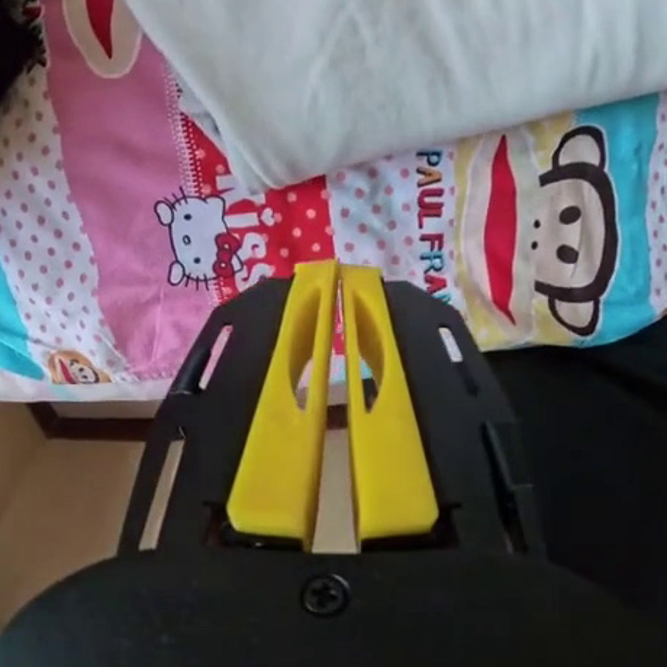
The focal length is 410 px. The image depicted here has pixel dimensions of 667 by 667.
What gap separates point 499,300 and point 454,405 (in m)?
0.316

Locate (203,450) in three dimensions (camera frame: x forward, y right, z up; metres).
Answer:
(0.075, -0.025, -0.023)

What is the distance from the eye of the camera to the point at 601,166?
0.310 m

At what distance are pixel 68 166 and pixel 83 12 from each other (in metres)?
0.130

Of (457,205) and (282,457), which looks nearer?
(282,457)

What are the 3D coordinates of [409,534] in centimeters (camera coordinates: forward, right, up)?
(6.5, 1.3, -3.5)

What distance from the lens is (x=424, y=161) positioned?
0.307 m

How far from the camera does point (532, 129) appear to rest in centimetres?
29.3

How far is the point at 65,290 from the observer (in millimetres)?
342

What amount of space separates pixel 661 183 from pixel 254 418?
1.520ft

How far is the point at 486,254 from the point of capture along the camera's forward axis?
1.143 ft

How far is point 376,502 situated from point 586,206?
0.379 meters

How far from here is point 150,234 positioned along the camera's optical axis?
1.085ft

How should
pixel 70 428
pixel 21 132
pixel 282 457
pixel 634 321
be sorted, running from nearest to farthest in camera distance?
pixel 282 457
pixel 21 132
pixel 634 321
pixel 70 428

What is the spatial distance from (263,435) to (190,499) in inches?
0.72

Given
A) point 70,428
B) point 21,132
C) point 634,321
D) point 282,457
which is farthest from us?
point 70,428

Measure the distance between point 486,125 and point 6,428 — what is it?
61.93 inches

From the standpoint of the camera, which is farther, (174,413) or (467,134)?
(467,134)

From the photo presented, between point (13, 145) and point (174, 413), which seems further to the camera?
point (13, 145)

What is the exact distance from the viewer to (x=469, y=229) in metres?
0.338

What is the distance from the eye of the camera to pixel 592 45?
0.800ft

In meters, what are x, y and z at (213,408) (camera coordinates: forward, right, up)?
(0.082, -0.024, -0.016)

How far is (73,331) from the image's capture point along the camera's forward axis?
0.363 metres
